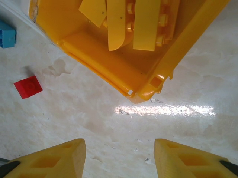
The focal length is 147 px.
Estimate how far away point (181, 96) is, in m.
0.179
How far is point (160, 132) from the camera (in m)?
0.211
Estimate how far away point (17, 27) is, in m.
0.240
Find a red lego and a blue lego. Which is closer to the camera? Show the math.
Red lego: at (28, 87), depth ≈ 25.7 cm
Blue lego: at (7, 34), depth ≈ 23.0 cm
Compare the depths: 23.0 < 25.7
Closer to the camera: blue lego
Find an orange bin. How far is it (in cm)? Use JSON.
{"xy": [100, 59], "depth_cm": 16.2}
